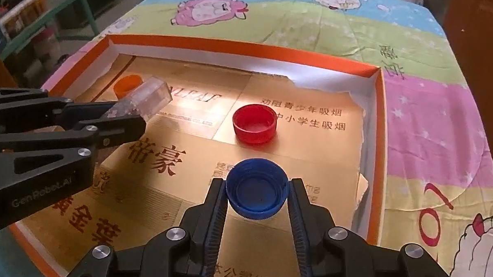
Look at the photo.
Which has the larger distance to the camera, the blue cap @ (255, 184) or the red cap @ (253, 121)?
red cap
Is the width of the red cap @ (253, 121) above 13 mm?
yes
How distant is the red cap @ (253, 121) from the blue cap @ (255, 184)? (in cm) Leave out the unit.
6.3
